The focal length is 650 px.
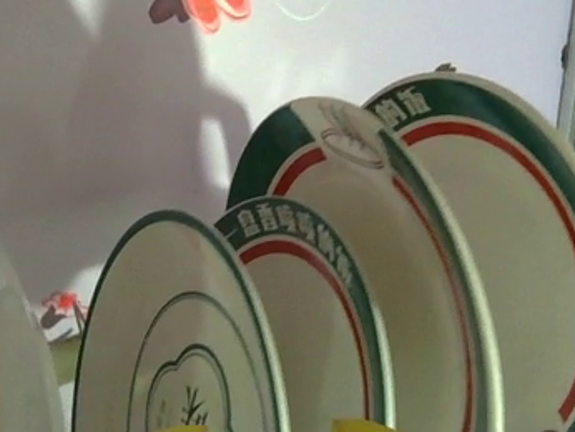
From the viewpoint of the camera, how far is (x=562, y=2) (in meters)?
0.588

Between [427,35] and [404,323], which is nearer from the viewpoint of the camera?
[404,323]

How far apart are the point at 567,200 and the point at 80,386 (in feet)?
0.784

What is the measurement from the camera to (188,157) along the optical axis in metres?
0.468

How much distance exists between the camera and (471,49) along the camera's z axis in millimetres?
559

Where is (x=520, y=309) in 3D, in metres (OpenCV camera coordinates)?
(0.093, 0.037, 0.263)

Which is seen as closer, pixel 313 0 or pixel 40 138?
pixel 40 138

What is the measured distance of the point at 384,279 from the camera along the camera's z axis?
244 millimetres

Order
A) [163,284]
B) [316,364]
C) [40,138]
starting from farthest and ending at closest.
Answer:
[40,138] → [163,284] → [316,364]

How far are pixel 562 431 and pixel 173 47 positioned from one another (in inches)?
12.71

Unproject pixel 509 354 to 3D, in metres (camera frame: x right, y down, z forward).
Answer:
(0.090, 0.057, 0.269)

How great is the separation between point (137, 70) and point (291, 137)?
0.183 metres

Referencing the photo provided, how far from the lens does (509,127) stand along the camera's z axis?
0.847ft

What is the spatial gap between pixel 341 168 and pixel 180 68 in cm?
21.2

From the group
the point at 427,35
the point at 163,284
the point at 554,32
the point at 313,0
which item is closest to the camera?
the point at 163,284

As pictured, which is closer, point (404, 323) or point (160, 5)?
point (404, 323)

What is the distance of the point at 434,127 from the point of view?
0.296 meters

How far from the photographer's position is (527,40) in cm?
58.8

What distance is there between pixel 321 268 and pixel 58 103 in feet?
0.802

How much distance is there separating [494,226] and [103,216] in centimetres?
28.2

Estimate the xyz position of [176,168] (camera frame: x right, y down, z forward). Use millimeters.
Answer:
(-81, -35, 467)

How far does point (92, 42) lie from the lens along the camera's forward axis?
1.328ft

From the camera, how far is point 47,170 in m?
0.421
